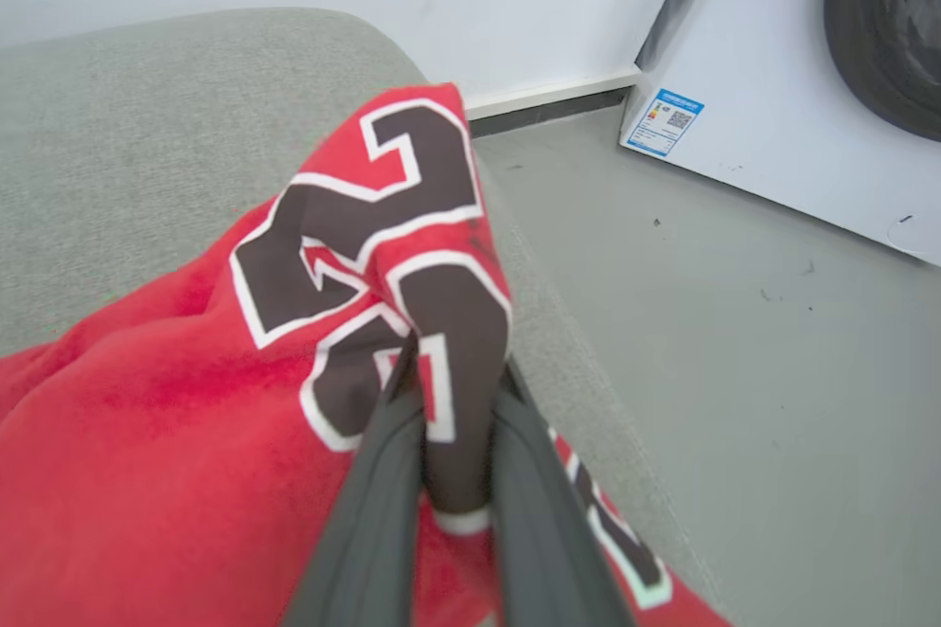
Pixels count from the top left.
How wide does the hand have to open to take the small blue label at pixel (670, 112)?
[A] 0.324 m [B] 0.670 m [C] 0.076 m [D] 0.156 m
C
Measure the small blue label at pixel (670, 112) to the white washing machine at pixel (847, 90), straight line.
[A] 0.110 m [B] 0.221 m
B
